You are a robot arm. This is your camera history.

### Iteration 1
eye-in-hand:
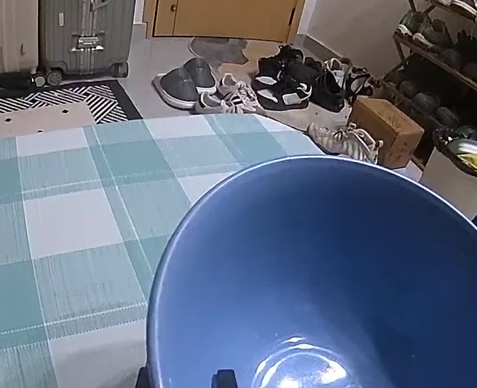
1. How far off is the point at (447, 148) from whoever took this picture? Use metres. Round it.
1.3
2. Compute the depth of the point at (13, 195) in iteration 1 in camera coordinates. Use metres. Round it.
0.4
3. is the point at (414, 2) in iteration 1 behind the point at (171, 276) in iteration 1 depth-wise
yes

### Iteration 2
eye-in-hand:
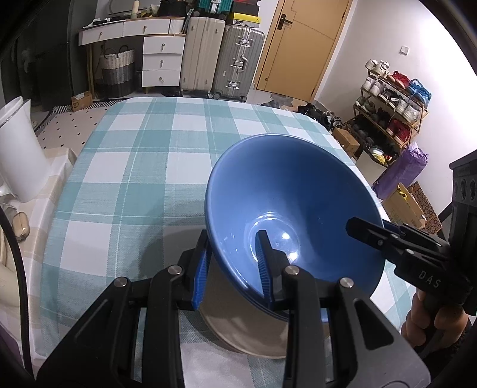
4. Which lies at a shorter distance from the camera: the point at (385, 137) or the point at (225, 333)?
point at (225, 333)
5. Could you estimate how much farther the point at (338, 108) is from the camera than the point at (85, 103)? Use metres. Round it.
0.9
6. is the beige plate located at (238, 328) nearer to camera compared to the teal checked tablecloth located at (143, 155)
yes
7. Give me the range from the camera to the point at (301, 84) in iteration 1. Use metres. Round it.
2.0
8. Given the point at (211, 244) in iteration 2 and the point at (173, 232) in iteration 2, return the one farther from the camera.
point at (173, 232) in iteration 2
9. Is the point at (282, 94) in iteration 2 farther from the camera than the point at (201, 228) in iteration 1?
yes
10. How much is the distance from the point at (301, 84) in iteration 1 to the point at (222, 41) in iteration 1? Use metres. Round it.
0.9
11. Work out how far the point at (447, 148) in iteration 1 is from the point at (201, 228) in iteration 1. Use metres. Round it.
1.4
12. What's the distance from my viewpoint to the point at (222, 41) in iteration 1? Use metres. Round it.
2.7
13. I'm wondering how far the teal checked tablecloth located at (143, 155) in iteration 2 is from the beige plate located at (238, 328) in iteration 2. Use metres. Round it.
0.4
